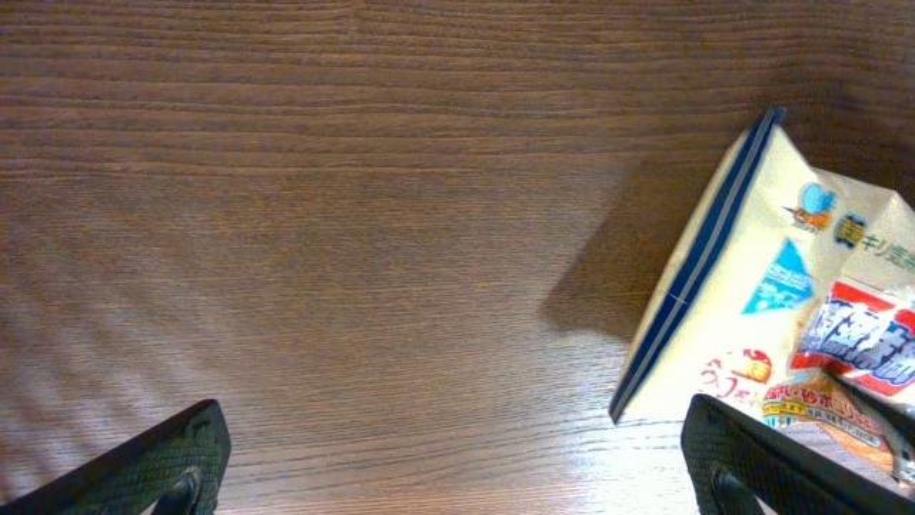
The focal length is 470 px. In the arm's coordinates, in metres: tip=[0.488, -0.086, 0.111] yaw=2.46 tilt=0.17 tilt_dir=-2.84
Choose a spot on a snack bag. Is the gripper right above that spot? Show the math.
Snack bag: at (792, 229)
Going straight down, the gripper lands at: (432, 252)
Offset right in the picture ≈ 0.142 m
Offset up in the picture ≈ 0.017 m
Picture right, in the arm's axes = (cos(yaw), sin(yaw)) = (cos(2.46), sin(2.46)) = (-0.777, 0.630)
Picture up, in the arm's axes = (-sin(yaw), cos(yaw)) = (-0.630, -0.777)
Move = offset right × picture right + offset up × picture up = 0.142 × (-0.777, 0.630) + 0.017 × (-0.630, -0.777) = (-0.121, 0.076) m
New position = tip + move = (0.488, -0.086) + (-0.121, 0.076) = (0.367, -0.010) m
Distance to move = √((-0.121)² + 0.076²) = 0.143 m
Lined up (within 0.02 m)? 0.143 ≥ 0.02, so no
